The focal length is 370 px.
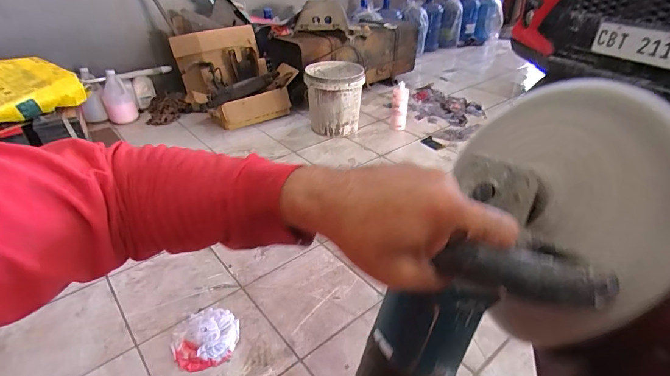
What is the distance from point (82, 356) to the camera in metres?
0.90

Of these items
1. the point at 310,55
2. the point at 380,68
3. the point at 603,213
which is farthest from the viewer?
the point at 380,68

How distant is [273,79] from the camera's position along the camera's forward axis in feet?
6.50

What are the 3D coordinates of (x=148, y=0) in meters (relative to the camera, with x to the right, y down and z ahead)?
(-0.938, -0.944, 1.853)

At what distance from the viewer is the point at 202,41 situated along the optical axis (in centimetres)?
194.4

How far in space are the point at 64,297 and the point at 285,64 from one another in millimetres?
1495

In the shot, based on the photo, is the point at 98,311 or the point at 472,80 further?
the point at 472,80

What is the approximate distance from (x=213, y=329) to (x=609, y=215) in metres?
0.90

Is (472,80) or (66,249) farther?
(472,80)

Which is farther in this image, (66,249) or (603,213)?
(603,213)

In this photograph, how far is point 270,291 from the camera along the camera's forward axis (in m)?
1.07

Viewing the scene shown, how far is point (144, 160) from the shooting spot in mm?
319

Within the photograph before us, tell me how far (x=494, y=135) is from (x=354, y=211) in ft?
0.88

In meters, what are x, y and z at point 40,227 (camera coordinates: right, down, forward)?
(-0.198, 0.026, 0.247)

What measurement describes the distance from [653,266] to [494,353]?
754 millimetres

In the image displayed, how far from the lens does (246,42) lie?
201.0 centimetres

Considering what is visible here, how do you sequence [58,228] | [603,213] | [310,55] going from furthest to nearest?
[310,55], [603,213], [58,228]

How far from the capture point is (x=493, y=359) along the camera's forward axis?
0.90m

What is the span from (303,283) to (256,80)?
4.169ft

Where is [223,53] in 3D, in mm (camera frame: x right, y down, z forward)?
(-594, -722, 1966)

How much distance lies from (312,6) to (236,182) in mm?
1987

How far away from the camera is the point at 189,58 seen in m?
1.91

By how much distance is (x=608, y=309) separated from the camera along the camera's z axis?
27.8cm
